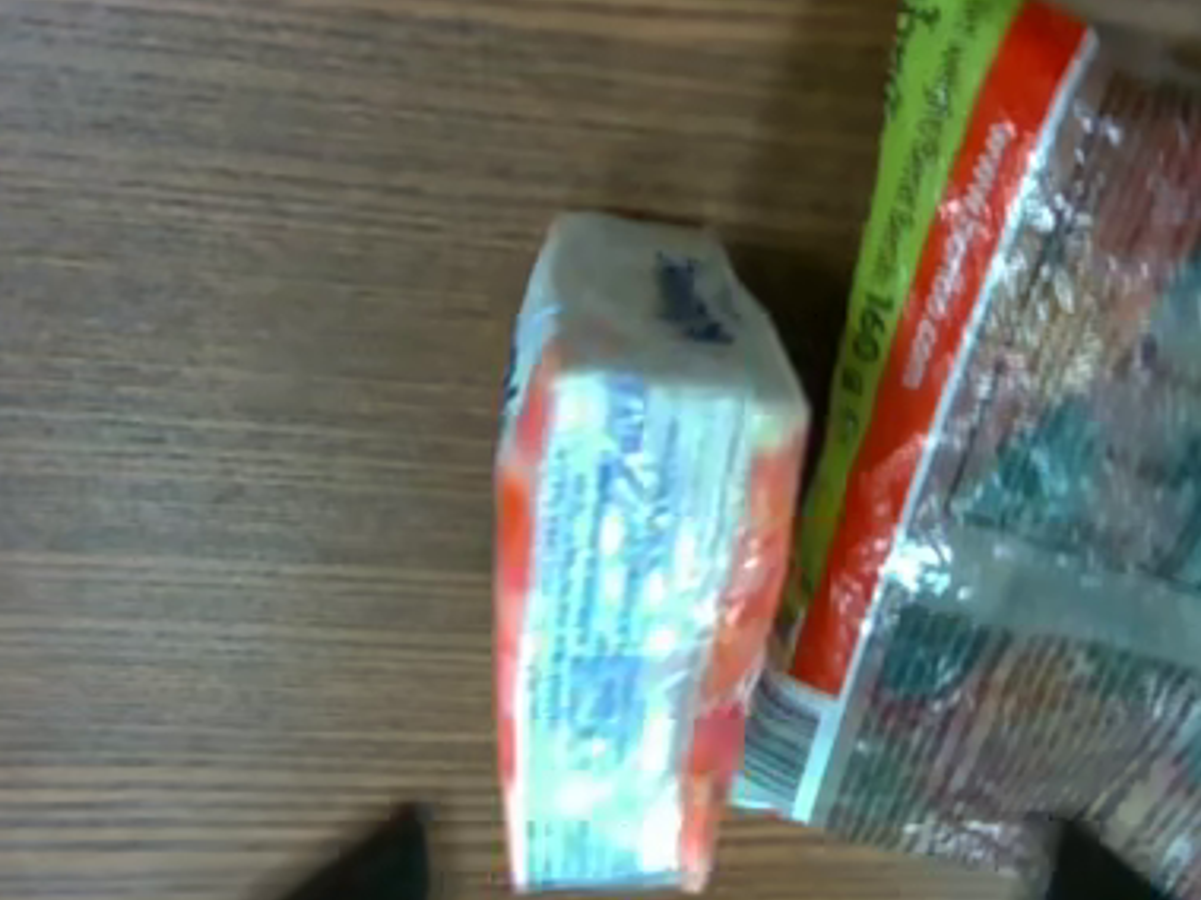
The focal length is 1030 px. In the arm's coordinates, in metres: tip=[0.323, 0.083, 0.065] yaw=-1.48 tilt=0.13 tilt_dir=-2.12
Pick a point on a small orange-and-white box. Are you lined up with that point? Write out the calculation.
Small orange-and-white box: pixel (644, 635)
Going straight down, the gripper lands at: (713, 690)
Gap right in the picture ≈ -0.007 m
Gap up in the picture ≈ 0.009 m
Picture right, in the arm's axes = (cos(yaw), sin(yaw)) = (cos(-1.48), sin(-1.48)) = (0.091, -0.996)
Picture up, in the arm's axes = (-sin(yaw), cos(yaw)) = (0.996, 0.091)
Move = gap right × picture right + gap up × picture up = -0.007 × (0.091, -0.996) + 0.009 × (0.996, 0.091) = (0.008, 0.008) m
Target = tip + move = (0.323, 0.083) + (0.008, 0.008) = (0.331, 0.091) m
Distance to move = √(0.008² + 0.008²) = 0.011 m
Lined up (within 0.02 m)? 0.011 < 0.02, so yes
